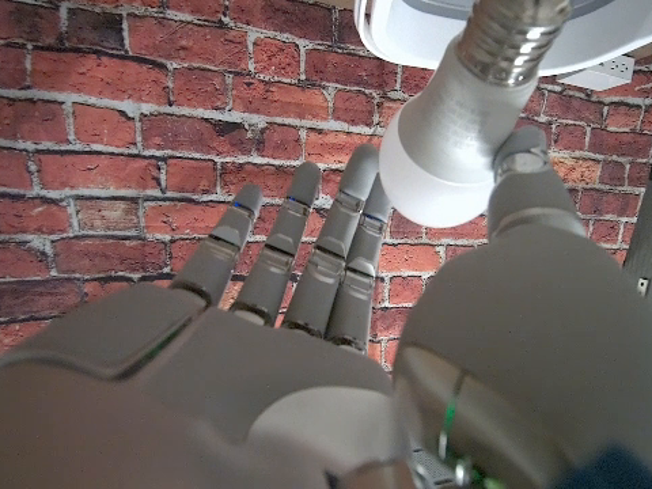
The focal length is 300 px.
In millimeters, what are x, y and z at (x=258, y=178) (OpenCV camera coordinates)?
(-129, -117, 597)

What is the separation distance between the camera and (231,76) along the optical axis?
565 mm

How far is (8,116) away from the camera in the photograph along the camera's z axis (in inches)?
20.08

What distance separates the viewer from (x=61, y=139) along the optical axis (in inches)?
20.86

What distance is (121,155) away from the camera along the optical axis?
0.55m

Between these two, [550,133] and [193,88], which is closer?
[193,88]

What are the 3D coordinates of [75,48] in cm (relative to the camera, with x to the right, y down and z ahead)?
(-39.9, -28.9, 51.3)

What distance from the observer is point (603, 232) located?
30.16 inches

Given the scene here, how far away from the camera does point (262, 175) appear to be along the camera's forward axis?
0.60 m

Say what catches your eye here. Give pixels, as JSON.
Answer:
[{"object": "white bulb", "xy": [446, 155]}]

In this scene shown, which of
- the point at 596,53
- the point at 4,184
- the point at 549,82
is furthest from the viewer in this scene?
the point at 549,82

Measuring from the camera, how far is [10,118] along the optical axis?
20.11 inches

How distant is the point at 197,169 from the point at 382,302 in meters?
0.45

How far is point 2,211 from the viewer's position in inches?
20.82

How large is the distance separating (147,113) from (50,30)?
16.2 centimetres

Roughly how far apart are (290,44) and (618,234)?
0.93 m

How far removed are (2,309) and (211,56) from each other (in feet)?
1.78

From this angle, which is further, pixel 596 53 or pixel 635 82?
pixel 635 82
